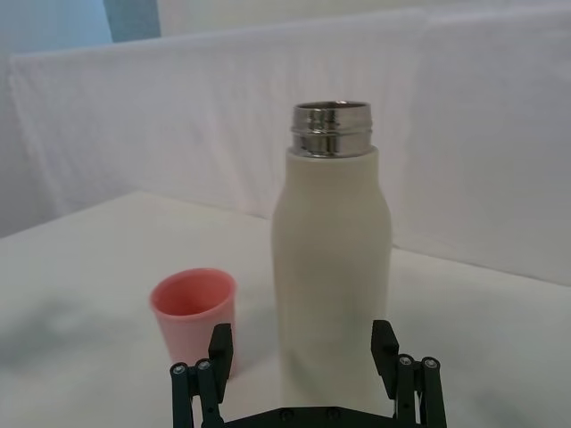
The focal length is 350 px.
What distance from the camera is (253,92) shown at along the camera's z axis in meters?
0.527

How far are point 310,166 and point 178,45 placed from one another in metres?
0.508

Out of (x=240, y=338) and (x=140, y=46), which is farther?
(x=140, y=46)

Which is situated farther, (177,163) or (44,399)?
(177,163)

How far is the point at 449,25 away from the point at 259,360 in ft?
1.268

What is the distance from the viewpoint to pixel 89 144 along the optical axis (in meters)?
0.830

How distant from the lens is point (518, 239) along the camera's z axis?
0.401 meters

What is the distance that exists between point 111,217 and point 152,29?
1.755 feet

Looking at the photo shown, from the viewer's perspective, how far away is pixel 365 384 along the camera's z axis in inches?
8.95

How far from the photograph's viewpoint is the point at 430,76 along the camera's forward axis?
15.30 inches

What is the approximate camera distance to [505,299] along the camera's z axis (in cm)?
38.2

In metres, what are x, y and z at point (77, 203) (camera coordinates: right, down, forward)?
(-0.596, -0.045, 0.985)

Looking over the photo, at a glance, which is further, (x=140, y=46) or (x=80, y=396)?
(x=140, y=46)

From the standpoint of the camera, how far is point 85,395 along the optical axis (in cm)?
29.7

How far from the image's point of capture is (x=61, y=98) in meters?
0.825

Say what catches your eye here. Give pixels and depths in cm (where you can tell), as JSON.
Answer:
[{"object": "cup lid", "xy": [193, 312]}, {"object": "thermos", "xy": [332, 259], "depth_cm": 18.3}]

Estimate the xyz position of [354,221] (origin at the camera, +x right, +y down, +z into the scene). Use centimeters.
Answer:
(3.4, 0.1, 17.9)

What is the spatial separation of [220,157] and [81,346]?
36.4cm
